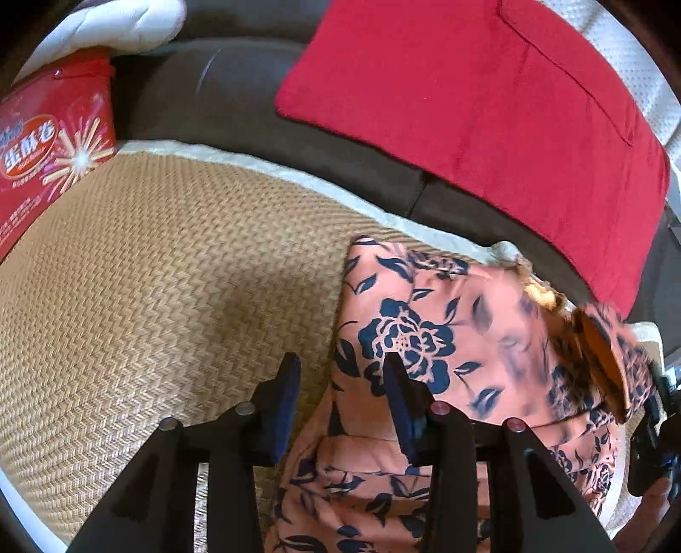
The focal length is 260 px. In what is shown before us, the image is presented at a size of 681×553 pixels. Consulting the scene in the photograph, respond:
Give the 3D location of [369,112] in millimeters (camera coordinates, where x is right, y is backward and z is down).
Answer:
(32, -233, -192)

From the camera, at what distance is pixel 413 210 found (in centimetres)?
29.2

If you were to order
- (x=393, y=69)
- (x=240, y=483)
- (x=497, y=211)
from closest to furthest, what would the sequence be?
1. (x=240, y=483)
2. (x=393, y=69)
3. (x=497, y=211)

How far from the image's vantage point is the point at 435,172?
258 millimetres

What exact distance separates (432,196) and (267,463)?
0.978 ft

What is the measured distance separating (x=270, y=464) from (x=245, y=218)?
19.4 cm

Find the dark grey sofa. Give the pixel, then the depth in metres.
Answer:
(212, 85), 0.206 metres

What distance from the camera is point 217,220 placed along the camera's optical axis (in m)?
0.200

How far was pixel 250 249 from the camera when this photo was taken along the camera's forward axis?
194 millimetres

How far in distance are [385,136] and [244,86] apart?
170 mm

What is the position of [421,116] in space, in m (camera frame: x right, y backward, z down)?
(0.091, -0.232, -0.193)

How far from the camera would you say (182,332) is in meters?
0.147

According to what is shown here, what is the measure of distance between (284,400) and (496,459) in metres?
0.075

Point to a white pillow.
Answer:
(119, 25)

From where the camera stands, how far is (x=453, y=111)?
0.740 feet

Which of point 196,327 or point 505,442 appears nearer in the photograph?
point 505,442

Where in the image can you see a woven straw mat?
[149, 277]

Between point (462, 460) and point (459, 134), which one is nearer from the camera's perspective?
point (462, 460)

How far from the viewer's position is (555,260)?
0.290 m

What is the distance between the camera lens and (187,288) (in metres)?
0.162

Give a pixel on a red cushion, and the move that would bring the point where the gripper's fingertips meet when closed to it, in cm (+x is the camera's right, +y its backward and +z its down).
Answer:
[489, 106], offset (18.0, -8.7, -25.7)

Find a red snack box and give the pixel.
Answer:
(46, 141)
